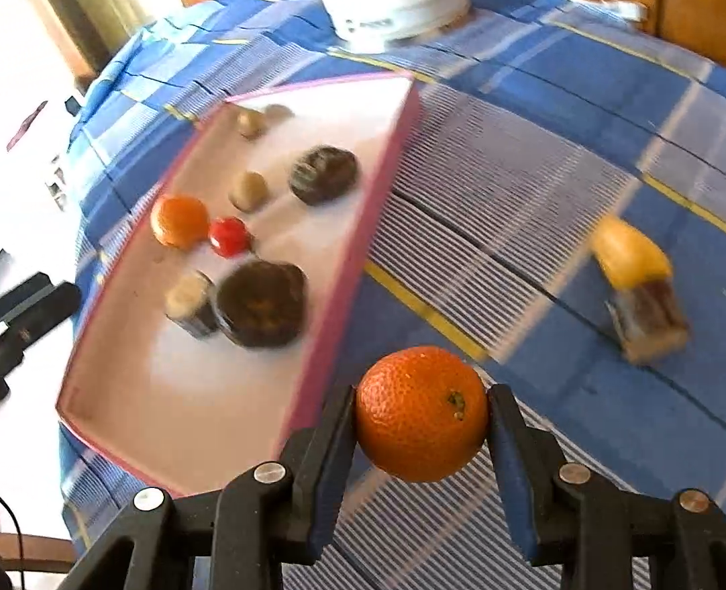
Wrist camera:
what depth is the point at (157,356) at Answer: 245 millimetres
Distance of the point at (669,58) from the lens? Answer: 251 millimetres
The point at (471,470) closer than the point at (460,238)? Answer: Yes
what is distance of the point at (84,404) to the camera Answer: 241 millimetres
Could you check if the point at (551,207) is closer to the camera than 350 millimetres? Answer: Yes
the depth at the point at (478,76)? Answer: 292 millimetres
